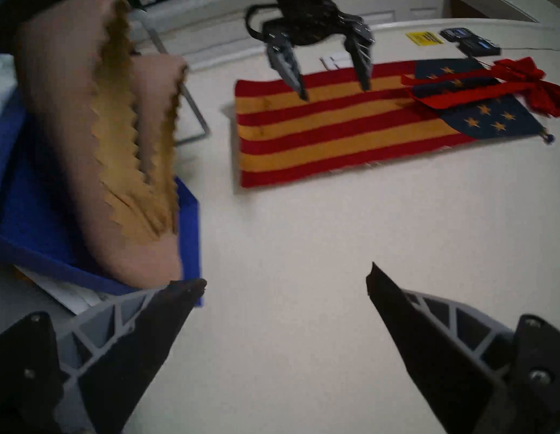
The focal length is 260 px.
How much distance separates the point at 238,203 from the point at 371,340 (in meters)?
0.335

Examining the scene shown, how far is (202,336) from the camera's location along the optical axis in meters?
0.392

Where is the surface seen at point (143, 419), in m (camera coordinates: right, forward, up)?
(-0.203, 0.335, -0.301)

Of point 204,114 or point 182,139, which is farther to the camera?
point 204,114

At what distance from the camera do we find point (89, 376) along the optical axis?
0.172 ft

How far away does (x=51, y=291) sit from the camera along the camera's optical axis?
17.0 centimetres

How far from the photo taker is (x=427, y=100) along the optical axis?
0.562m

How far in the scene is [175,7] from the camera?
1323mm

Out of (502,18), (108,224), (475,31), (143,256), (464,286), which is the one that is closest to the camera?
(108,224)

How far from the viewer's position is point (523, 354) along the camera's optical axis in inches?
1.87

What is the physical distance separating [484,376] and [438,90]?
0.729 m

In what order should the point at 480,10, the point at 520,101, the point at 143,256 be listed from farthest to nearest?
the point at 480,10, the point at 520,101, the point at 143,256

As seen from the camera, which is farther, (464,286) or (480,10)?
(480,10)

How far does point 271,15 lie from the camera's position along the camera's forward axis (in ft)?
4.335

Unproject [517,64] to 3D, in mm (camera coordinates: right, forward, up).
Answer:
(688, 591, 443)

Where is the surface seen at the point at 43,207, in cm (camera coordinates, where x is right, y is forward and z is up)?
(-16.9, 16.3, 0.6)

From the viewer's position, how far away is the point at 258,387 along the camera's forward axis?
1.129ft

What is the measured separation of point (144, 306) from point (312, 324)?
0.338 m

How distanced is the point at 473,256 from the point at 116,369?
48.3cm

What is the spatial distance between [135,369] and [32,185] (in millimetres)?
169

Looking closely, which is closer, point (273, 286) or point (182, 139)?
point (273, 286)

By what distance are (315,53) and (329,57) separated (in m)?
0.059

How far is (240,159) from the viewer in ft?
1.801
